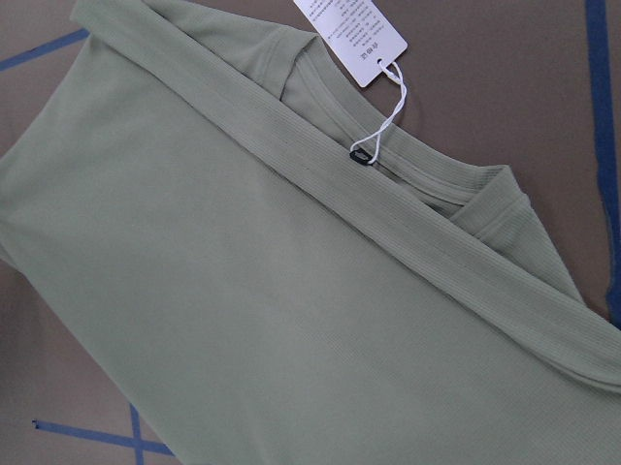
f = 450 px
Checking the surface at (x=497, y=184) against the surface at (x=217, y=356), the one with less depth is the surface at (x=497, y=184).
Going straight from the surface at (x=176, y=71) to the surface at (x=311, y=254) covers 192 millimetres.
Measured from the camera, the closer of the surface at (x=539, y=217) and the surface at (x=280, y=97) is the surface at (x=539, y=217).
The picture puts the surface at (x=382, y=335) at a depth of 314 millimetres.
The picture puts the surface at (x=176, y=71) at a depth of 371 millimetres.
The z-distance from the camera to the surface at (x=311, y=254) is 332 millimetres.
